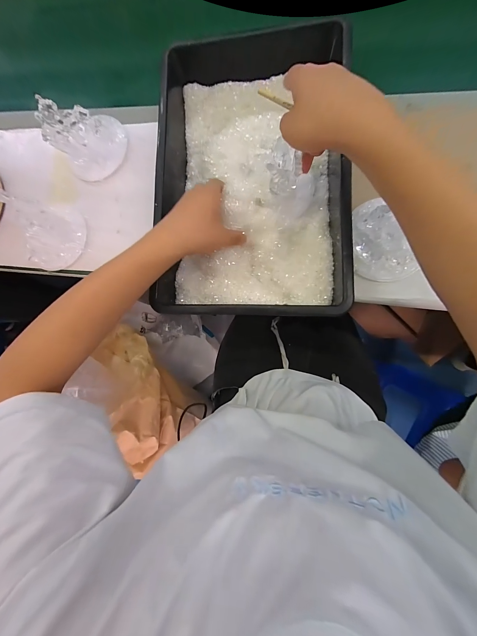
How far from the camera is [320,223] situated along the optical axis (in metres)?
0.391

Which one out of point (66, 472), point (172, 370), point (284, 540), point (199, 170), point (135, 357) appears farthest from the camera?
point (172, 370)

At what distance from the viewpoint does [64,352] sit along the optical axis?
268 millimetres

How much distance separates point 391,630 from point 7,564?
23.6cm

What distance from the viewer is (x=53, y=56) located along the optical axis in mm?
807

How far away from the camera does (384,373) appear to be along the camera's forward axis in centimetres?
91.2

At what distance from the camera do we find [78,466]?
0.229 m

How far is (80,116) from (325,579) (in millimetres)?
621

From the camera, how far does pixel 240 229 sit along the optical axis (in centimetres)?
37.7

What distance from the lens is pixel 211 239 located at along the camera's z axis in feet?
1.123

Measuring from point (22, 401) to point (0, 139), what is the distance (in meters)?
0.613

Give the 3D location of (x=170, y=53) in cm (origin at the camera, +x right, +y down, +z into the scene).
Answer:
(-10.5, -40.5, 38.2)

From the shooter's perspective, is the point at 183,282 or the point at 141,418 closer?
the point at 183,282

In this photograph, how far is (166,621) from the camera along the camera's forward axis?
15.1 cm

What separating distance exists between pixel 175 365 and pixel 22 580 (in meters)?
0.796

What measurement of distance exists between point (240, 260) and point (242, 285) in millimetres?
41

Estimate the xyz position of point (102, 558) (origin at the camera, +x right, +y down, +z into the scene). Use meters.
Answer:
(-0.096, 0.170, 0.176)

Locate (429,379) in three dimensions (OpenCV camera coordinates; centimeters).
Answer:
(58.1, 18.8, 76.0)

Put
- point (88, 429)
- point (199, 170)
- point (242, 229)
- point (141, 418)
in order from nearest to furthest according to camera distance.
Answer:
point (88, 429)
point (242, 229)
point (199, 170)
point (141, 418)

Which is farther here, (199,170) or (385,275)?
(199,170)

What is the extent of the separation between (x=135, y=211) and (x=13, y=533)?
471 millimetres

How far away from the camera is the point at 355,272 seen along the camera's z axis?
399mm

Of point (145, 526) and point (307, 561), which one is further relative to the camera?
point (145, 526)
